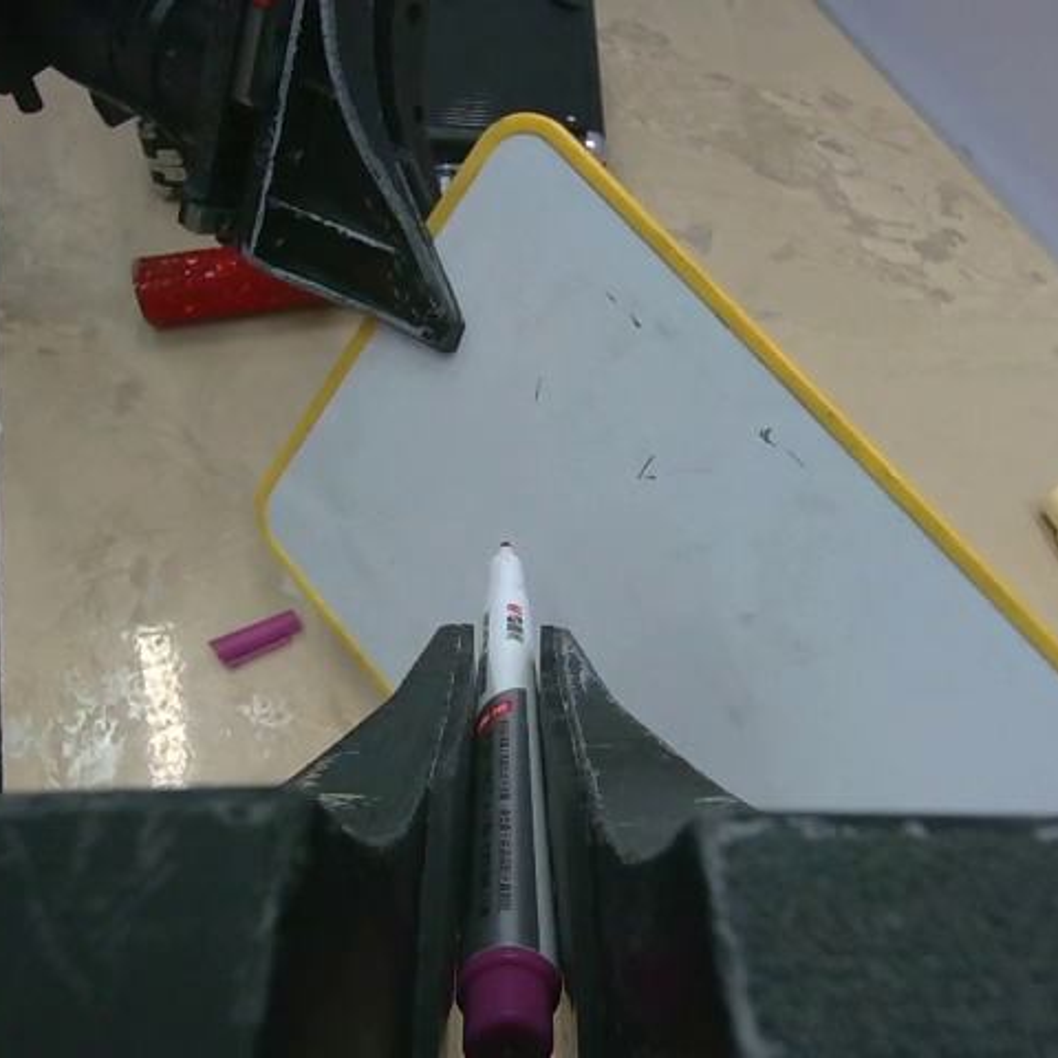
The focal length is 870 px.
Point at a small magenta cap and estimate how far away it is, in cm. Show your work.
Location: (263, 638)
Endpoints: (217, 655), (301, 622)
Apparent size = √((301 − 217)² + (655 − 622)²) = 90 px
True size ≈ 4.1 cm
Depth = focal length × true size / apparent size = 870 × 4.1 / 90 = 39.6 cm
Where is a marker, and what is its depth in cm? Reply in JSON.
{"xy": [508, 981], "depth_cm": 8.5}
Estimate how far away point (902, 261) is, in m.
0.602
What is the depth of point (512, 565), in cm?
18.7
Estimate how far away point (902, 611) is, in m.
0.241
